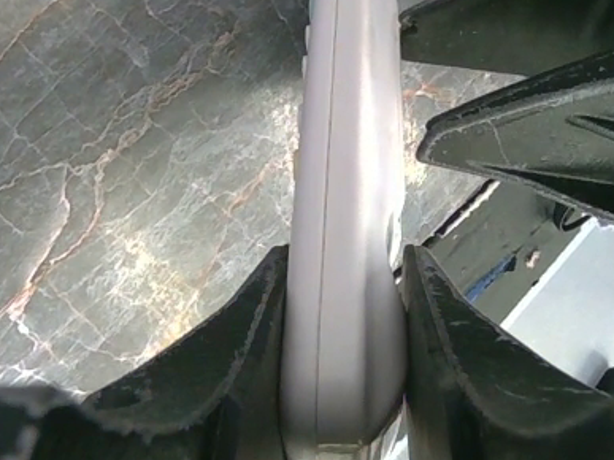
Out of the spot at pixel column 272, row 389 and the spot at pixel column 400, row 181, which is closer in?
spot at pixel column 272, row 389
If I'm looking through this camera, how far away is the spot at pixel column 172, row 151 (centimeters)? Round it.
19
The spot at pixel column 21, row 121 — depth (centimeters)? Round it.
15
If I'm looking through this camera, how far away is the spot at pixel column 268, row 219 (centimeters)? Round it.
23
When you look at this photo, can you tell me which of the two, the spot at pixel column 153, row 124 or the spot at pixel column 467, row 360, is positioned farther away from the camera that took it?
spot at pixel column 153, row 124
